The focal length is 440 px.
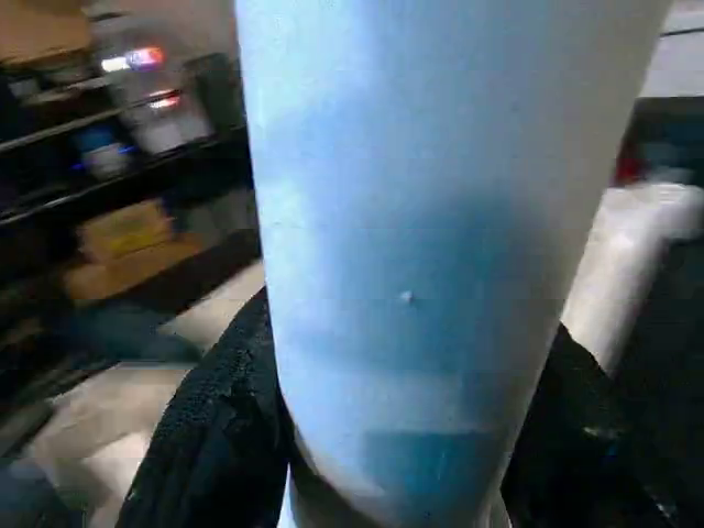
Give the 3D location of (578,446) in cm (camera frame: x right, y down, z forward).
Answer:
(3.3, 2.7, 6.4)

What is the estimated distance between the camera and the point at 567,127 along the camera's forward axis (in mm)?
45

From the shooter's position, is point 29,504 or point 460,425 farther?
point 29,504

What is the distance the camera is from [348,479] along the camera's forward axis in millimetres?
69

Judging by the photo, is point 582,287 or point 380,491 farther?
point 582,287

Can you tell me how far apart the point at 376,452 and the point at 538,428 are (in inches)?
1.05

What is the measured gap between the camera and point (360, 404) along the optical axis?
0.200 feet

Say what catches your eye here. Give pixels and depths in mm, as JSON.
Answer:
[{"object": "leg", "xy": [429, 253], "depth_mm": 49}]

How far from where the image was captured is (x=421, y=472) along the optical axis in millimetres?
66

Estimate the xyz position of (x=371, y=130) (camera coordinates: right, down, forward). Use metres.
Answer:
(0.002, -0.014, 0.044)

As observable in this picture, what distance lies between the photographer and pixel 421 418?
2.37 inches

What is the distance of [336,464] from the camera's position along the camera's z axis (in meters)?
0.069

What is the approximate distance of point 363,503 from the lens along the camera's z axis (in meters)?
0.070

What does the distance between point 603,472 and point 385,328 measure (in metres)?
0.039

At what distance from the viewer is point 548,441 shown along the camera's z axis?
68 millimetres

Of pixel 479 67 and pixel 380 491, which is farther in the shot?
pixel 380 491

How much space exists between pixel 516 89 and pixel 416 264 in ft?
0.068
